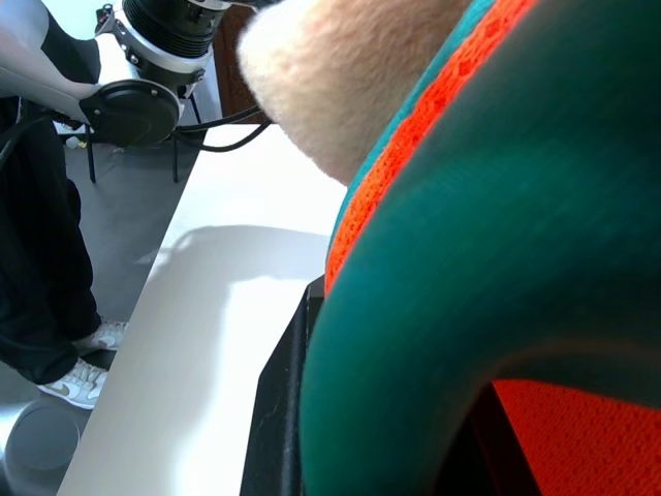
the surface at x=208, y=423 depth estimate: 9.4 inches.
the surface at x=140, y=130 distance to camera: 12.2 inches.
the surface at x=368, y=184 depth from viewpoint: 2.6 inches.
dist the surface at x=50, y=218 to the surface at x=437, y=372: 41.7 inches.
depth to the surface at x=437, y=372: 2.0 inches.
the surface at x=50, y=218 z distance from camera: 35.4 inches.
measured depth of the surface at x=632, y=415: 2.9 inches.
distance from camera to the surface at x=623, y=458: 3.1 inches.
